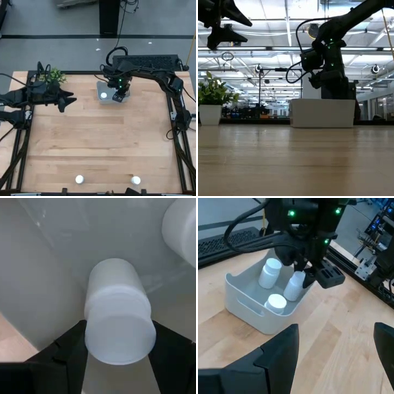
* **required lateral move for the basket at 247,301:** Left.
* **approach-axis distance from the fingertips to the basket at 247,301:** 7.7 in.
